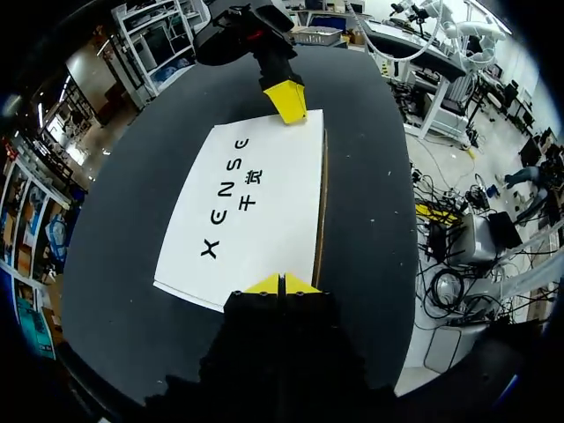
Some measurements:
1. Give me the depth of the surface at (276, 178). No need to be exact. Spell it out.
fourteen centimetres
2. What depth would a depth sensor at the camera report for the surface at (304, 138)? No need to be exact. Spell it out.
fifteen centimetres
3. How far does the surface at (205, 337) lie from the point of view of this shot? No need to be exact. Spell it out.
fourteen centimetres
